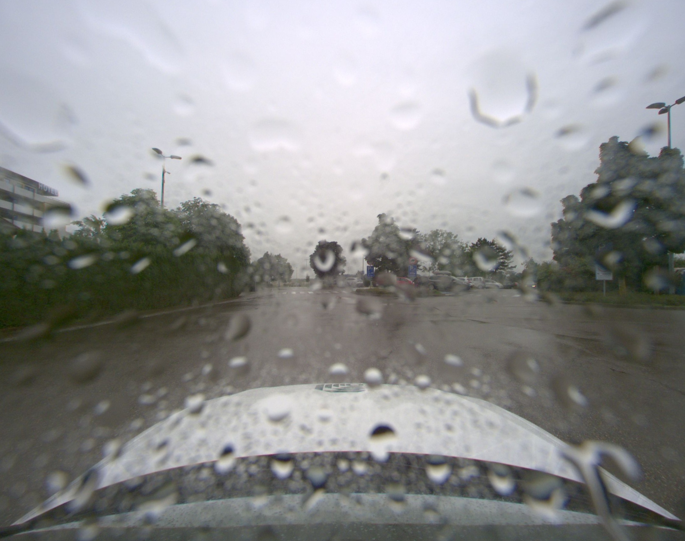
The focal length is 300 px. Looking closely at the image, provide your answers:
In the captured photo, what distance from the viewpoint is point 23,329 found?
831 centimetres

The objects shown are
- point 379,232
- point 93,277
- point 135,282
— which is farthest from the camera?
point 379,232

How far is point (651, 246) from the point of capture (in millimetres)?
13662

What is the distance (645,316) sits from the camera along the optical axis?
1002cm

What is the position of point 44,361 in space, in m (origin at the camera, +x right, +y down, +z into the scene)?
(-9.21, 2.77, 8.91)

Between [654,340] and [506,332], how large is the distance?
2737 mm

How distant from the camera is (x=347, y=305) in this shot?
1488cm

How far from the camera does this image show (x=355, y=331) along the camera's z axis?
7966 millimetres

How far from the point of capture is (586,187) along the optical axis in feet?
53.8

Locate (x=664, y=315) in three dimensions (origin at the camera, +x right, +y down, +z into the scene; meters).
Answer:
(10.74, 1.49, 10.20)

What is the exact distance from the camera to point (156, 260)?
45.3ft

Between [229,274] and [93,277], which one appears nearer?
[93,277]

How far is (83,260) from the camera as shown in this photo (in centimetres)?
1029

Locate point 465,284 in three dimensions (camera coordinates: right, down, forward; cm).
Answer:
(1281, 148, 3150)

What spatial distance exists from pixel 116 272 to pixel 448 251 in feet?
239

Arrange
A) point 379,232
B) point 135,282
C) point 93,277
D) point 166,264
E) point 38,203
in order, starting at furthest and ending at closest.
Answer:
point 38,203
point 379,232
point 166,264
point 135,282
point 93,277

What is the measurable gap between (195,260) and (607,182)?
22.0 meters

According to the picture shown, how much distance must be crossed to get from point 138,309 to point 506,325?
14.3 m

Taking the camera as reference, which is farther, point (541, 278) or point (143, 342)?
point (541, 278)

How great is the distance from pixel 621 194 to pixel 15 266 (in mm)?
22584

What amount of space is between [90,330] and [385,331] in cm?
1049

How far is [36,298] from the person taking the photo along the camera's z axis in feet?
28.8

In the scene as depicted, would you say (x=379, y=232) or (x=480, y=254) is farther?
(x=480, y=254)
